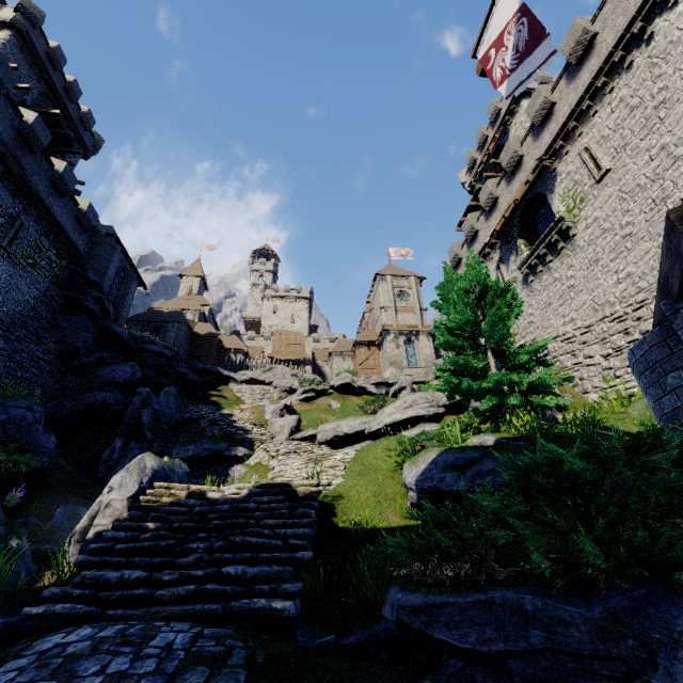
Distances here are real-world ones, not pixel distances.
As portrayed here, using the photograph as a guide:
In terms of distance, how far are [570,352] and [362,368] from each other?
2769 cm

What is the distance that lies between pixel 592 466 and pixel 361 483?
8.07 meters

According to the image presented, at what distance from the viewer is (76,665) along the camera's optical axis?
325 cm

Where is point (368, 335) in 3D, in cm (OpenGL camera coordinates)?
(369, 79, -4625)

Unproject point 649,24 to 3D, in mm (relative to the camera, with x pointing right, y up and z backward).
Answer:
(12861, 13263, -14266)

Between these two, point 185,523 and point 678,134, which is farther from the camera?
point 678,134

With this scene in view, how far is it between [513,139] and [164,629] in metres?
27.9

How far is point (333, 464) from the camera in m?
12.7

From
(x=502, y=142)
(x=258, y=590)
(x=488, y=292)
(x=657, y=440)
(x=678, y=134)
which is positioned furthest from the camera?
(x=502, y=142)

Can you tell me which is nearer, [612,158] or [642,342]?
[642,342]

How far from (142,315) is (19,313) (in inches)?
808

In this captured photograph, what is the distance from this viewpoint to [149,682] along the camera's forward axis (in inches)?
117

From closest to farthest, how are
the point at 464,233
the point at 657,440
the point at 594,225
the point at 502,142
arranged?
the point at 657,440, the point at 594,225, the point at 464,233, the point at 502,142

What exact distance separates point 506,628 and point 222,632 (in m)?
3.25

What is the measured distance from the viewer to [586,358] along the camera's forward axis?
634 inches

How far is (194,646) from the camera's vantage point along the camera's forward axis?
367 centimetres

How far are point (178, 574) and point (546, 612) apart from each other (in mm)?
5153

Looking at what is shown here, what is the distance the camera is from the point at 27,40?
2648 centimetres

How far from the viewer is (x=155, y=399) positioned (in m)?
23.1

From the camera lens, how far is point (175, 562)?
221 inches

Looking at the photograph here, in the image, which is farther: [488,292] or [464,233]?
[464,233]

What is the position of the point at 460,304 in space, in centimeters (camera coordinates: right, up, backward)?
(413, 128, -1184)

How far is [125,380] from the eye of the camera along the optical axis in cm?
2497
